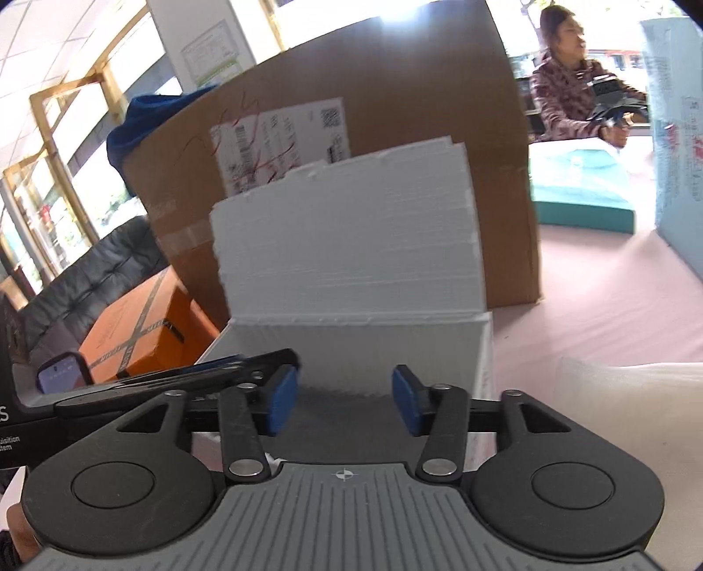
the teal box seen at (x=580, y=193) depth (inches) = 13.9
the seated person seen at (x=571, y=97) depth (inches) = 30.9
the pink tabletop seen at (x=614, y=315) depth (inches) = 8.9
